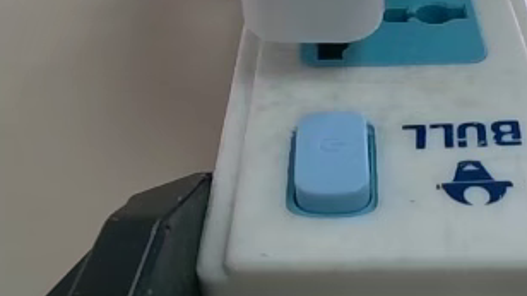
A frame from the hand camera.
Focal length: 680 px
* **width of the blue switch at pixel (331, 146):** 1 centimeter
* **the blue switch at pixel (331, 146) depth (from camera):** 10 centimeters
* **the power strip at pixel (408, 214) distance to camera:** 9 centimeters
